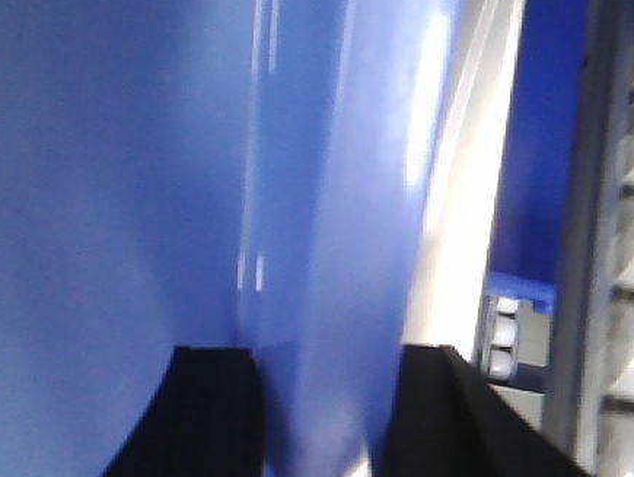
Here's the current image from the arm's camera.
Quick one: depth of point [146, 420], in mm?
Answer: roughly 94 millimeters
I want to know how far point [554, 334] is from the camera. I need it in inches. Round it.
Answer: roughly 10 inches
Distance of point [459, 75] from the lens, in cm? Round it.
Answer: roughly 24 centimeters
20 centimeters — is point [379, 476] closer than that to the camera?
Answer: yes
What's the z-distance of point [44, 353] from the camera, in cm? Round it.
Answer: roughly 18 centimeters
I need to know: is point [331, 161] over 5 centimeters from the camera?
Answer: yes
